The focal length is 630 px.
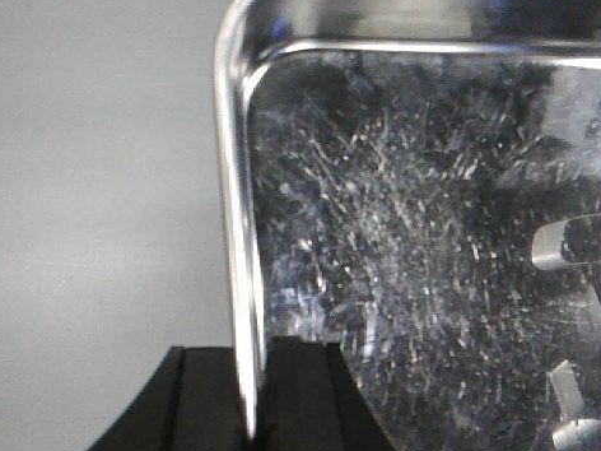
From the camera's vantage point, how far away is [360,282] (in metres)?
0.17

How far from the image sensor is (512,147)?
19.3cm

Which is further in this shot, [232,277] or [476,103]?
[476,103]

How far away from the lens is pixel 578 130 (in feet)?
0.67

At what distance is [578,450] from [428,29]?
0.12 metres

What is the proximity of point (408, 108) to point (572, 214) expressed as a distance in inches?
2.36

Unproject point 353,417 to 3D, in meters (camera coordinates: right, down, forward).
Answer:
(0.008, 0.028, 0.096)

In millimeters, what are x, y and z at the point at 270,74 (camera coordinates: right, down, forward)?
(-8, -42, 173)

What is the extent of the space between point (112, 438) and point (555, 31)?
0.563 feet

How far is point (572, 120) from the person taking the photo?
0.20m

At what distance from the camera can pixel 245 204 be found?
153mm

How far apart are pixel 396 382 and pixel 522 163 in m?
0.07

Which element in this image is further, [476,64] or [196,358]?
[476,64]

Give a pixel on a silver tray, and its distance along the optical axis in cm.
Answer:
(422, 243), 17.7 cm

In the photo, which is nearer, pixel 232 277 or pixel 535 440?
pixel 232 277

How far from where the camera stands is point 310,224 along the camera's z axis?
0.17 m

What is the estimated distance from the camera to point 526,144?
0.638 ft

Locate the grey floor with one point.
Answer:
(14, 180)

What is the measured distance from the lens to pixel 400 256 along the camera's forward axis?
0.17 metres
